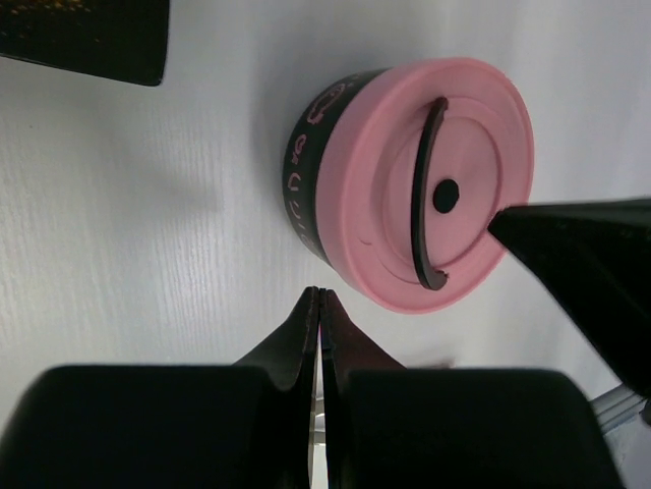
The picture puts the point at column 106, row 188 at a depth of 183 millimetres.
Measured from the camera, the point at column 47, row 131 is 166 millimetres away.
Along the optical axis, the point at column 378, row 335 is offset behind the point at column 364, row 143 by 143 millimetres.
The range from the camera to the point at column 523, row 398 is 32 millimetres.
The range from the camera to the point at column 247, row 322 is 242 millimetres.
